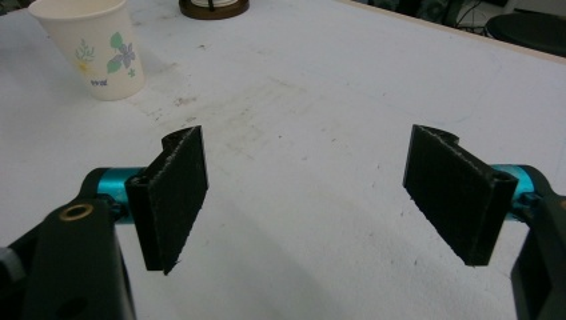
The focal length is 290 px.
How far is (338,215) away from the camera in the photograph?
0.190 meters

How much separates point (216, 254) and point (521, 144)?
25.1cm

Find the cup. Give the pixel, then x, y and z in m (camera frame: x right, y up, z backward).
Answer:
(94,46), at (-0.156, 0.094, -0.238)

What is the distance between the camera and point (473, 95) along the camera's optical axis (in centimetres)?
28.3

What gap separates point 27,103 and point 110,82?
9.1 centimetres

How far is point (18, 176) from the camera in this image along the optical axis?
8.47 inches

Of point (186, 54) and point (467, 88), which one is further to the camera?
point (186, 54)

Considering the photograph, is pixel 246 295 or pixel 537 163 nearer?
pixel 246 295

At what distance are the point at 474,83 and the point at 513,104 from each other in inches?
1.65

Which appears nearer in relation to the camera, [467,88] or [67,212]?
[67,212]

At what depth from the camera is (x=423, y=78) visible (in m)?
0.305

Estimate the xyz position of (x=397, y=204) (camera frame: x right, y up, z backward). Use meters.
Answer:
(0.077, -0.030, -0.195)

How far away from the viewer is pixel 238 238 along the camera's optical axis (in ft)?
0.588

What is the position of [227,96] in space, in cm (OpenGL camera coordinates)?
(-5.4, 6.2, -28.4)

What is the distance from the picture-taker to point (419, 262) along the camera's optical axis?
0.168 meters

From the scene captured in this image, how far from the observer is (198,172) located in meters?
0.101

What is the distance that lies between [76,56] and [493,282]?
34.0 centimetres

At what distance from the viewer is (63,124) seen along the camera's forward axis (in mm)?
256
